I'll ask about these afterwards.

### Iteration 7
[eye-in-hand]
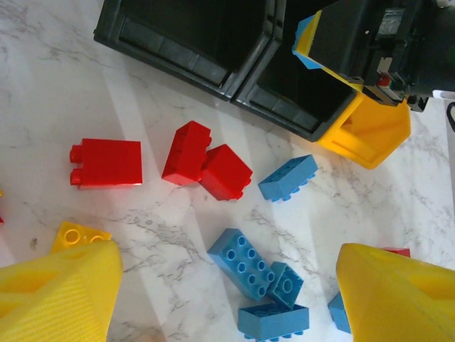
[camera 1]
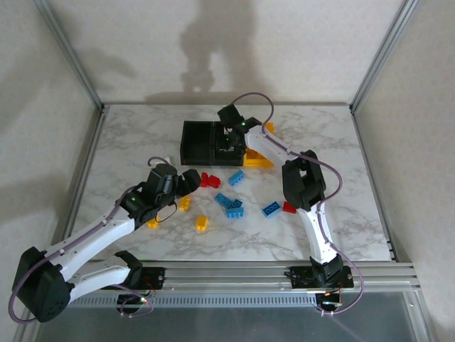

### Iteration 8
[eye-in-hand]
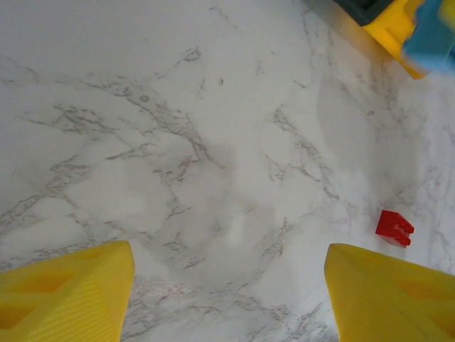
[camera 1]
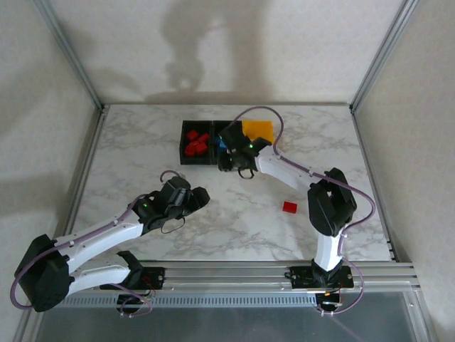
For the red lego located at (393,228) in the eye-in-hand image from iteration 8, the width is 3 cm.
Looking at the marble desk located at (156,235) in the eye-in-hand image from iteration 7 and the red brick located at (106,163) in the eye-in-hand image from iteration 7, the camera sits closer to the red brick.
